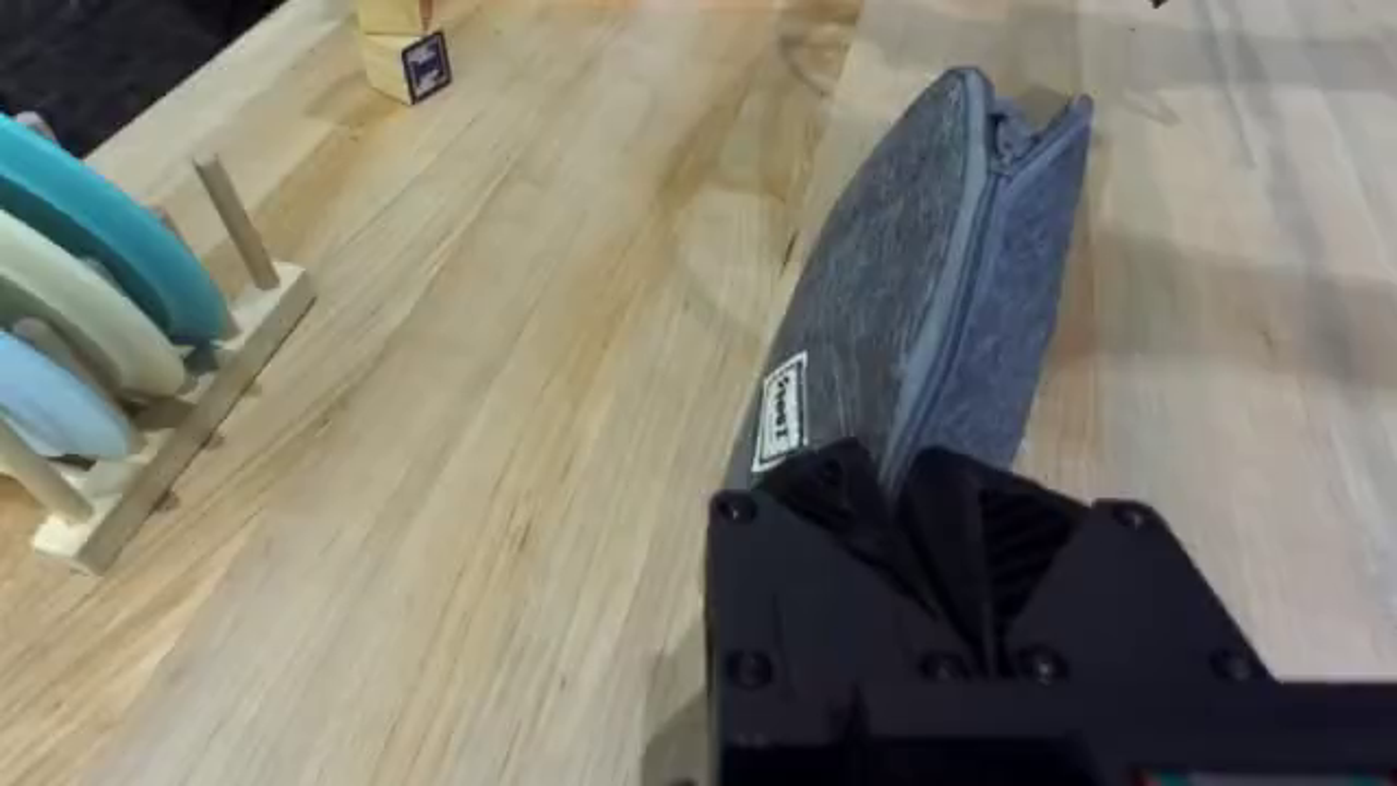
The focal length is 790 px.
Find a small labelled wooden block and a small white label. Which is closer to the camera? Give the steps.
Small labelled wooden block: at (404, 57), depth ≈ 38.2 cm
Small white label: at (782, 435), depth ≈ 22.9 cm
Comparison: 22.9 < 38.2
Closer: small white label
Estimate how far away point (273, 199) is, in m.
0.350
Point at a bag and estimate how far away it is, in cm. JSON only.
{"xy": [913, 335], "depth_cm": 21.3}
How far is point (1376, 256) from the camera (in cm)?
38.5
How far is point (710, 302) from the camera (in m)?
0.331
